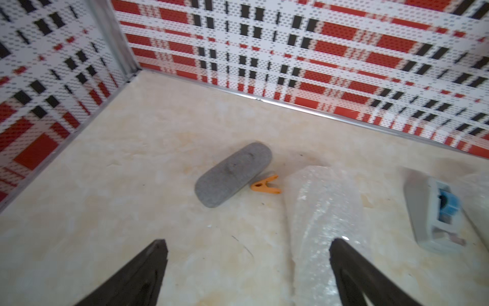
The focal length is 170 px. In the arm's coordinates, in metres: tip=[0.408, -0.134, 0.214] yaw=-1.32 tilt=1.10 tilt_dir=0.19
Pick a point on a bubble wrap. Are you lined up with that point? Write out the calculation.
Bubble wrap: pixel (323, 204)
Spot straight below the gripper: (232, 271)
Offset right in the image ≈ 0.121 m
Offset up in the image ≈ 0.069 m
Image right, in the arm's axes = (cos(yaw), sin(yaw)) = (cos(-1.32), sin(-1.32)) = (0.248, -0.969)
Image up, in the arm's axes = (-sin(yaw), cos(yaw)) = (0.969, 0.248)
Move = offset right × image right + offset up × image up = 0.121 × (0.248, -0.969) + 0.069 × (0.969, 0.248) = (0.097, -0.100) m
New position = tip + move = (0.408, -0.134) + (0.097, -0.100) = (0.505, -0.234) m
Length of the move = √(0.097² + (-0.100)²) = 0.139 m
Lined up (within 0.02 m)? 0.139 ≥ 0.02, so no
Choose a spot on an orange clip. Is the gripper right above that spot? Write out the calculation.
Orange clip: pixel (258, 186)
Spot straight below the gripper: (232, 271)
Offset right in the image ≈ 0.045 m
Offset up in the image ≈ 0.126 m
Image right, in the arm's axes = (cos(yaw), sin(yaw)) = (cos(-1.32), sin(-1.32)) = (0.248, -0.969)
Image up, in the arm's axes = (-sin(yaw), cos(yaw)) = (0.969, 0.248)
Move = offset right × image right + offset up × image up = 0.045 × (0.248, -0.969) + 0.126 × (0.969, 0.248) = (0.133, -0.012) m
New position = tip + move = (0.408, -0.134) + (0.133, -0.012) = (0.541, -0.146) m
Length of the move = √(0.133² + (-0.012)²) = 0.134 m
Lined up (within 0.02 m)? 0.134 ≥ 0.02, so no
